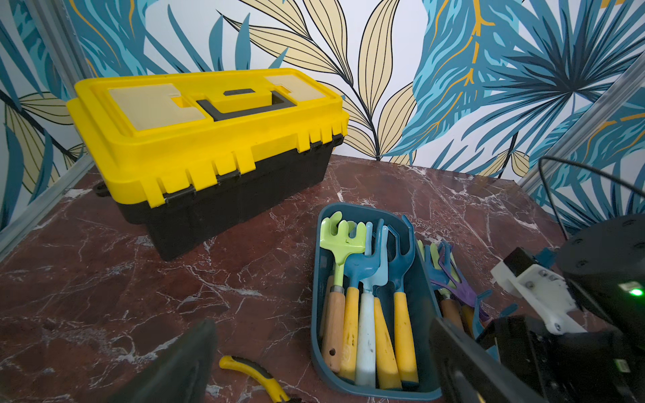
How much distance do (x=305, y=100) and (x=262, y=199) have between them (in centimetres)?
17.0

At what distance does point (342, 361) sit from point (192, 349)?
223 millimetres

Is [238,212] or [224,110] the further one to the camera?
[238,212]

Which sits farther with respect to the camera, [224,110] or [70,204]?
[70,204]

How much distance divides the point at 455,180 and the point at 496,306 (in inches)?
14.46

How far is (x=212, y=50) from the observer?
44.2 cm

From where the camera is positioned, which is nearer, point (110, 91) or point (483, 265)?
point (110, 91)

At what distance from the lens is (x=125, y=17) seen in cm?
39.7

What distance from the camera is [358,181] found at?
559 millimetres

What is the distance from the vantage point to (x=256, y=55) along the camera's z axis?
0.456 m

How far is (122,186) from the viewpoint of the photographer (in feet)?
0.671

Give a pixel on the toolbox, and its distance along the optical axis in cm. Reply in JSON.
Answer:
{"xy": [196, 146], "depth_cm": 24.2}

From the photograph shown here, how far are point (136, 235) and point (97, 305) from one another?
9.7cm

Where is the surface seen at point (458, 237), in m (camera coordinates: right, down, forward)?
(0.302, 0.076, 0.499)

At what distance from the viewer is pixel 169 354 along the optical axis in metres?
0.072

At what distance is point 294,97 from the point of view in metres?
0.362

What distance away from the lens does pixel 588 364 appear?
0.564ft

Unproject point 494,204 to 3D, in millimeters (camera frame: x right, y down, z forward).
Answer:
(481, 10, 629)
